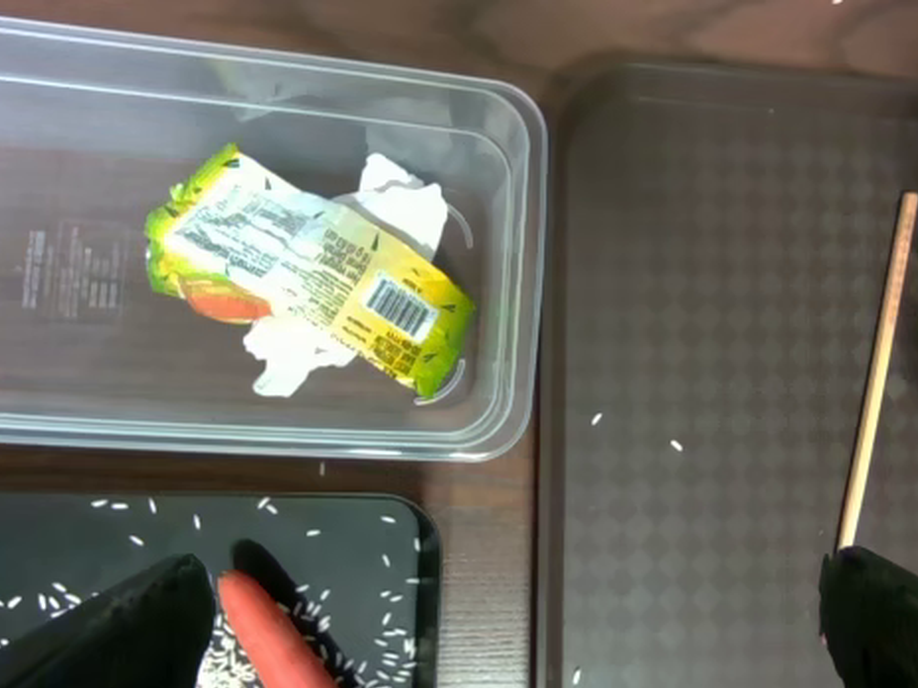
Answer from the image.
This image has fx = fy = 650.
Q1. Please estimate how far the foil wrapper at 307,277 lies ahead of the gripper tips along its pointing axis. Measure in inches. A rough figure will do.
A1. Looks like 7 inches.

Q2. The tissue at 398,198: lateral and vertical shift needed to align the TCP? Measure in inches. A rough figure will do.
A2. Go 2 inches left and 0 inches up.

Q3. teleop check: sideways distance from claw to the foil wrapper at 307,277? Measure in inches. A rough figure will do.
A3. That's 3 inches left.

